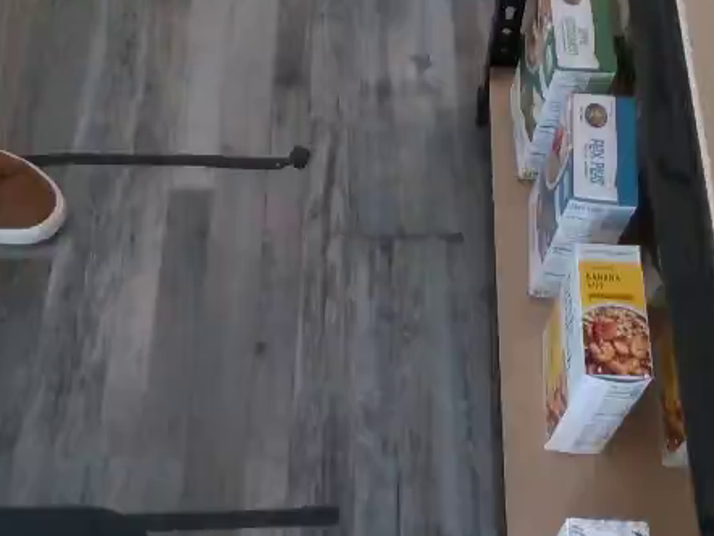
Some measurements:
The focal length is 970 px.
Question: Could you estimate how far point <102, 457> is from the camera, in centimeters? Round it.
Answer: I'd say 105cm.

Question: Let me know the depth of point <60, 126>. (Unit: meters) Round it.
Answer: Point <60, 126> sits about 1.31m away.

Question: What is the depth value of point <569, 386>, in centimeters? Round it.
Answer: Somewhere near 89cm.

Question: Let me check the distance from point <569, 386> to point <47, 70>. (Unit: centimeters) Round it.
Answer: Roughly 85cm in a straight line.

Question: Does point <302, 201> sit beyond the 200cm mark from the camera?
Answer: Nope

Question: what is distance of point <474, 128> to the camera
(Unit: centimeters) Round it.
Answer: It's about 128cm away.

